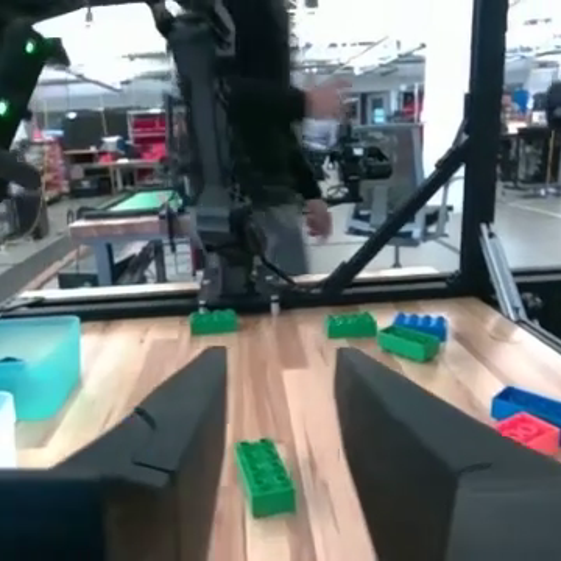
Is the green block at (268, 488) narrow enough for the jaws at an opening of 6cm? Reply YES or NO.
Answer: YES
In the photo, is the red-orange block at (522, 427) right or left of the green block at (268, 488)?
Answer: right
